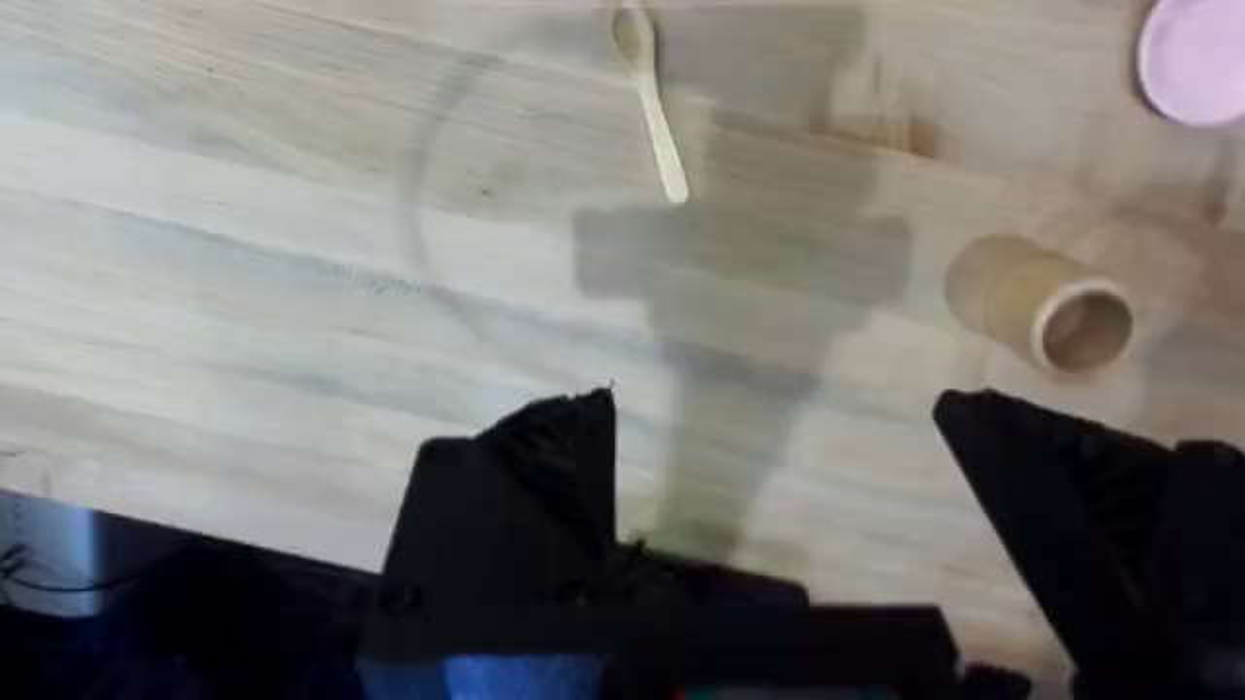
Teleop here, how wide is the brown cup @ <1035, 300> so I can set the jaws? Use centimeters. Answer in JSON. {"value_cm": 5.9}
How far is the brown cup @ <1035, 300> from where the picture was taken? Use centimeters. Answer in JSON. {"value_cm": 37.4}
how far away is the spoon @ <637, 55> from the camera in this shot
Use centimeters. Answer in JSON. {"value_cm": 39.3}
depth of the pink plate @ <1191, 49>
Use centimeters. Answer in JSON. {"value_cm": 37.2}
